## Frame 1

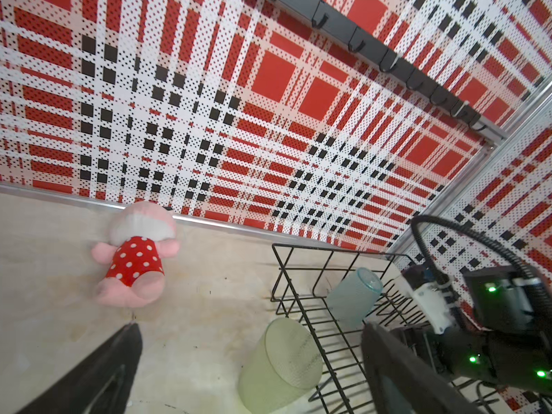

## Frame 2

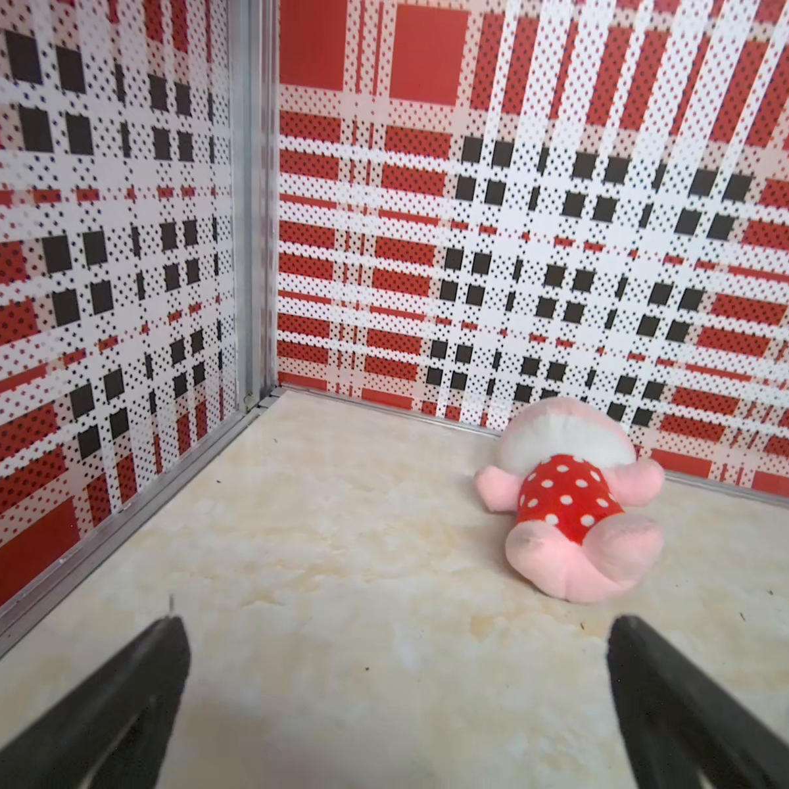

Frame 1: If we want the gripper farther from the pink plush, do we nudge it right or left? right
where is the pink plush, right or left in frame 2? right
